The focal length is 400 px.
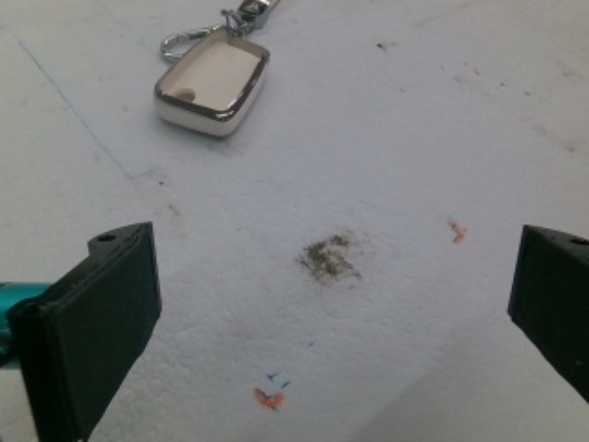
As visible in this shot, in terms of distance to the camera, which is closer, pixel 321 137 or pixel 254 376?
pixel 254 376

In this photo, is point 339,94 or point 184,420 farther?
point 339,94

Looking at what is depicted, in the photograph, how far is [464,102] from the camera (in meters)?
0.22

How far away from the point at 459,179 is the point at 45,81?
0.21 m

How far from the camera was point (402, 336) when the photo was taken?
13.6 centimetres

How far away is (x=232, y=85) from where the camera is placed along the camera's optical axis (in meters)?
0.19

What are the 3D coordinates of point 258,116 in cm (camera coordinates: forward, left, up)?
(19.7, 1.8, 5.1)

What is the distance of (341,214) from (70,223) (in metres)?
0.11

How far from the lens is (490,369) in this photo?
0.434ft

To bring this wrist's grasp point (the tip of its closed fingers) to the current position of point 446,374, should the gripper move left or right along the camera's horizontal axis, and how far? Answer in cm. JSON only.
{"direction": "right", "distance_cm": 4.0}

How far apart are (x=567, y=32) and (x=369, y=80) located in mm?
176

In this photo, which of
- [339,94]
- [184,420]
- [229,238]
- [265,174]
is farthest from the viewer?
[339,94]

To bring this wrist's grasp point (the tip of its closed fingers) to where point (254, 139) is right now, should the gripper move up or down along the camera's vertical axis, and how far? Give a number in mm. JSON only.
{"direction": "up", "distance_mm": 46}

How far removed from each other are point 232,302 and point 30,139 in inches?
4.79

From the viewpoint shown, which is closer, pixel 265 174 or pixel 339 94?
pixel 265 174

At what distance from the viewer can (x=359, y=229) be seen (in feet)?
0.53

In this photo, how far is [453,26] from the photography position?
270 mm

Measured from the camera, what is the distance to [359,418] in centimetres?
12.0

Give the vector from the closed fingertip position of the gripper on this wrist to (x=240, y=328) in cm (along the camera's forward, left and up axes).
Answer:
(2.0, 2.8, -2.9)

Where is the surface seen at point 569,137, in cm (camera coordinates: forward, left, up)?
(21.0, -14.6, 4.4)

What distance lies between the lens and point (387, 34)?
256mm

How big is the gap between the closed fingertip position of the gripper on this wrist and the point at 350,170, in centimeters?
7.5

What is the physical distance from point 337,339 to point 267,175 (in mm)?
76

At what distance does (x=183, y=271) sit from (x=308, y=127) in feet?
0.31

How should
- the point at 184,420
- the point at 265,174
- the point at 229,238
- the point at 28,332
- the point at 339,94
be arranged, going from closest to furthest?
the point at 28,332
the point at 184,420
the point at 229,238
the point at 265,174
the point at 339,94

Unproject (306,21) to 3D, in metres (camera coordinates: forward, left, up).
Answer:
(0.256, -0.008, 0.129)

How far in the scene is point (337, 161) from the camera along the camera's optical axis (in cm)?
18.3
